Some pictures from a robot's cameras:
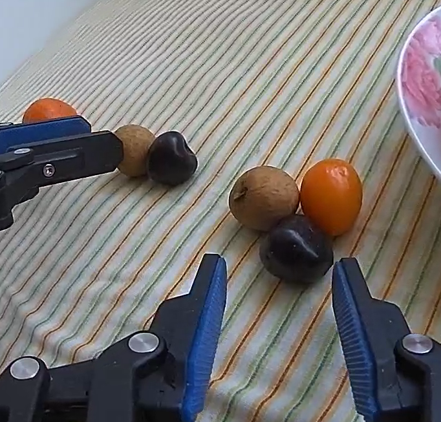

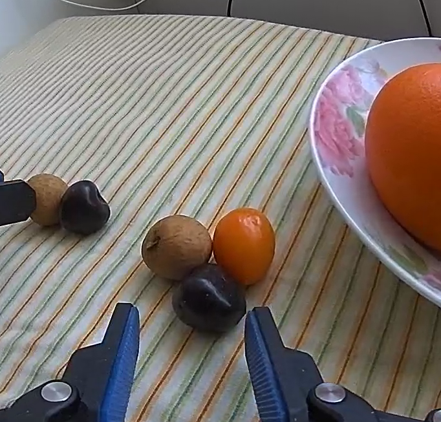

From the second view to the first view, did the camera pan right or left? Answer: left
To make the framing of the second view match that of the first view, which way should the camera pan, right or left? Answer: left
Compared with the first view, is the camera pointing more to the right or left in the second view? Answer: right
